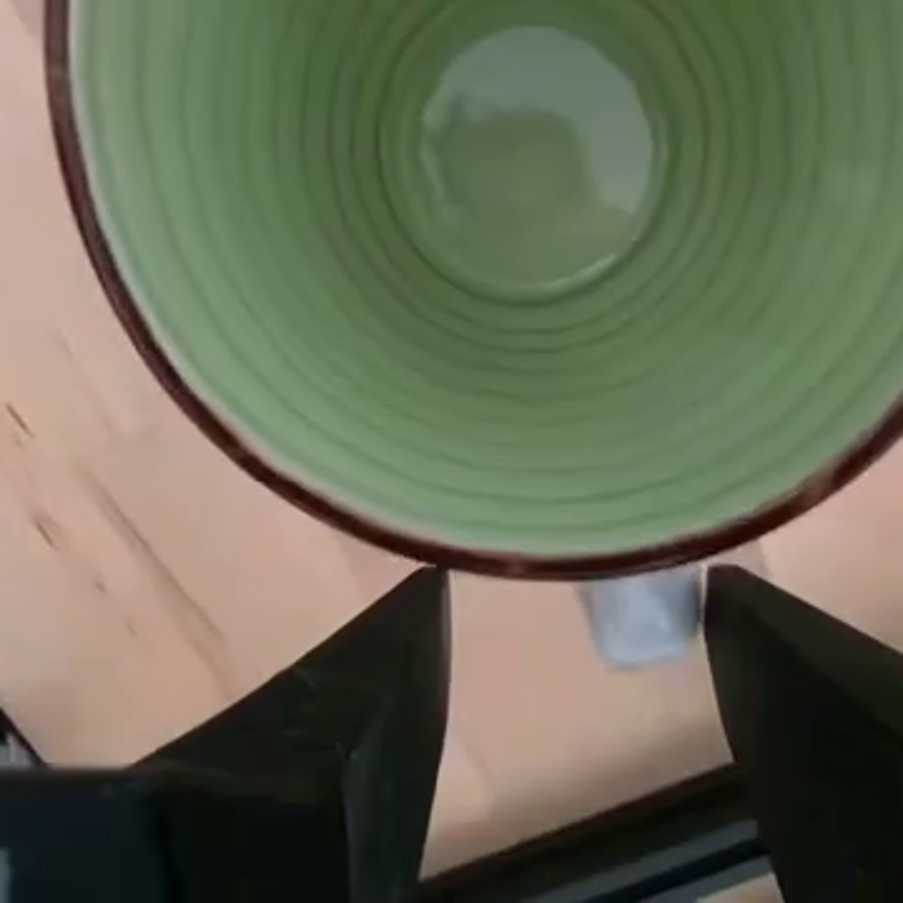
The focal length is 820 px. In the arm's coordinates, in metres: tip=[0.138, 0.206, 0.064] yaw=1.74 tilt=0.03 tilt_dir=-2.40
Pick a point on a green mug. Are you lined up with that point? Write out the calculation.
Green mug: pixel (558, 259)
Spot straight below the gripper: (564, 426)
Gap right in the image ≈ -0.003 m
Gap up in the image ≈ 0.037 m
Image right, in the arm's axes = (cos(yaw), sin(yaw)) = (cos(1.74), sin(1.74)) = (-0.168, 0.986)
Image up, in the arm's axes = (-sin(yaw), cos(yaw)) = (-0.986, -0.168)
Move = gap right × image right + gap up × image up = -0.003 × (-0.168, 0.986) + 0.037 × (-0.986, -0.168) = (-0.036, -0.009) m
Target = tip + move = (0.138, 0.206) + (-0.036, -0.009) = (0.102, 0.197) m
Length of the move = √((-0.036)² + (-0.009)²) = 0.037 m
Lined up (within 0.02 m)? 0.037 ≥ 0.02, so no
